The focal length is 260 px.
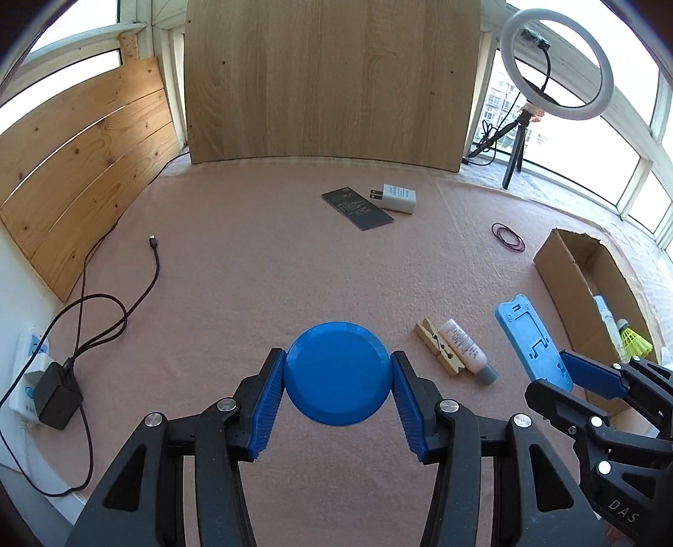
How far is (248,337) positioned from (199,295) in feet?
0.25

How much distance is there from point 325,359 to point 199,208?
0.34 metres

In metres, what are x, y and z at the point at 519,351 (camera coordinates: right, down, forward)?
(0.103, 0.037, 0.116)

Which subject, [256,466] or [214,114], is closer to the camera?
[256,466]

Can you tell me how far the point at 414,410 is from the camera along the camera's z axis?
79mm

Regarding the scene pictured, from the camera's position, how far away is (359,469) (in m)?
0.16

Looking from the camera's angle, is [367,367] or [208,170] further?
[208,170]

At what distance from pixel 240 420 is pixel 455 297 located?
0.24m

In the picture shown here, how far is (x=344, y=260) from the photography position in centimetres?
28.1

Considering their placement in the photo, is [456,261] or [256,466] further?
[456,261]

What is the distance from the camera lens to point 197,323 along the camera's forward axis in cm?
22.3

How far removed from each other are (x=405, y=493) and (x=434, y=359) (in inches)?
4.70

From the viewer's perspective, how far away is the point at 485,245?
31.3cm

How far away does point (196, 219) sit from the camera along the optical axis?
31.8 cm

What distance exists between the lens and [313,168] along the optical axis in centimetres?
41.3

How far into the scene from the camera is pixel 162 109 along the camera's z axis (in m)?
0.37

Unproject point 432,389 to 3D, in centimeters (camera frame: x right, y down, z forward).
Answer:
(3.6, 4.0, 9.0)

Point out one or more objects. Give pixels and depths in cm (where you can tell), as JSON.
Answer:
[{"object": "dark card", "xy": [356, 208], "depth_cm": 33.9}, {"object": "round blue lid", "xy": [337, 373], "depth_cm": 10.8}, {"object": "small white tube", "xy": [465, 349], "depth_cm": 20.3}, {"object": "white charger", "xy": [398, 198], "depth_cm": 32.8}, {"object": "hair tie", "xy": [508, 237]}, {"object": "wooden clothespin", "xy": [438, 351], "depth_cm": 21.0}]
